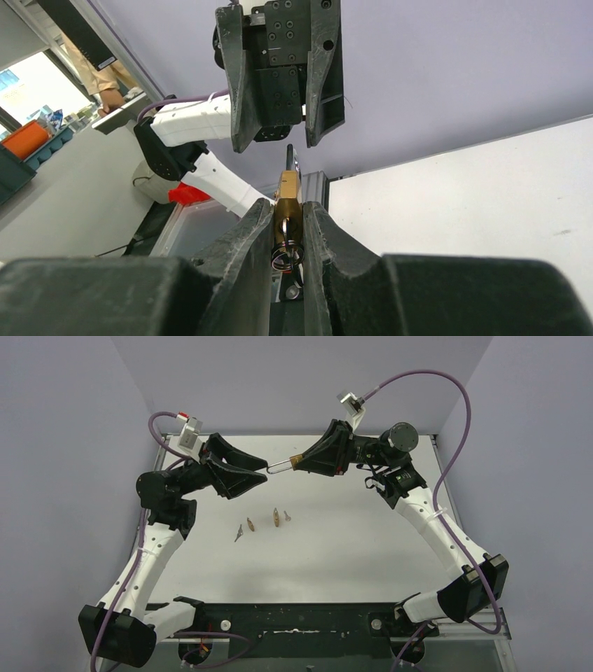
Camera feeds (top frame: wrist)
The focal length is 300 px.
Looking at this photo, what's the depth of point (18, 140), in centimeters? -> roughly 200.7 cm
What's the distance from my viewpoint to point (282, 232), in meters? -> roughly 0.126 m
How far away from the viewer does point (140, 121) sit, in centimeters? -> roughly 47.3 cm
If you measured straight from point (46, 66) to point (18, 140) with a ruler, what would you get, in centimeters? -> roughly 88.6 cm
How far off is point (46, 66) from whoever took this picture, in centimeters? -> roughly 252.4 cm
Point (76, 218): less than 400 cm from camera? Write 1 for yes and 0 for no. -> 1
